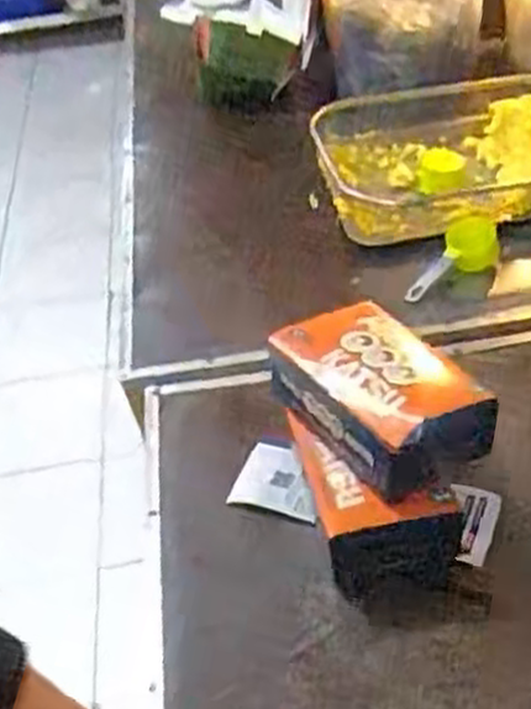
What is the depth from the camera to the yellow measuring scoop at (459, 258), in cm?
103.2
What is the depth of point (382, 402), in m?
0.729
